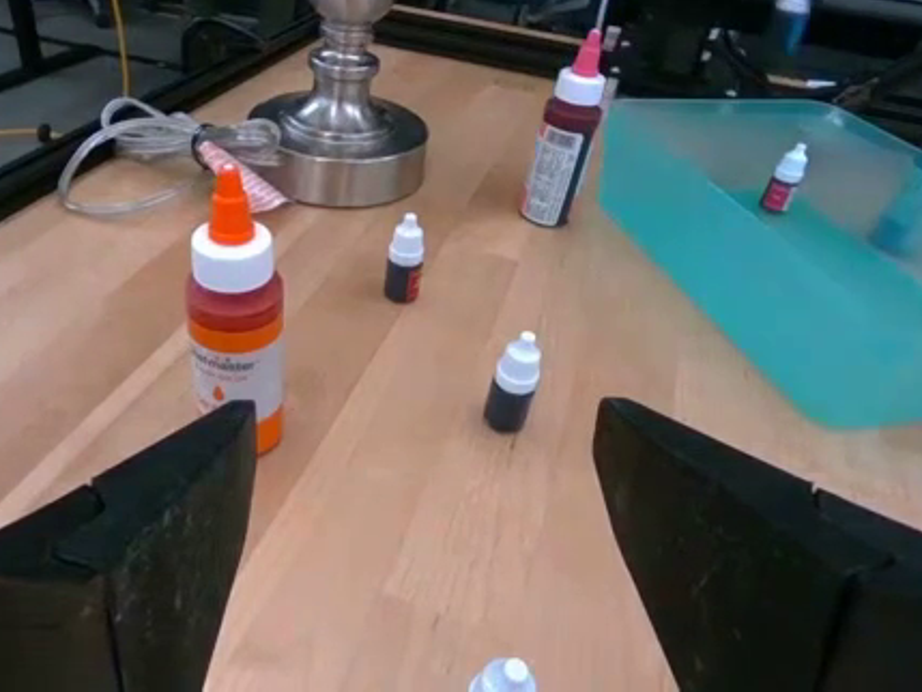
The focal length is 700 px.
Q1. If a person described the orange-topped bottle at [231, 282] as being to the left of the tiny bottle at [409, 237] here, did they make an error? Answer in JSON.
A1. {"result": "no"}

Q2. Nudging the teal tray at [895, 338] so it sits further from the image's vertical centre line means moving it which way, right or left? Answer in JSON.
A2. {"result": "right"}

Q3. In a left-right mirrored copy of the photo, which side of the tiny bottle at [409, 237] is the pink-topped bottle at [570, 123] on, left or right? Answer in JSON.
A3. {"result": "left"}

Q4. If the orange-topped bottle at [231, 282] swapped spots with whatever lies at the centre of the frame, would the centre item head left or right? Answer in JSON.
A4. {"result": "left"}

Q5. After spinning the image half a turn, is the teal tray at [895, 338] on the left-hand side? Answer in JSON.
A5. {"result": "yes"}

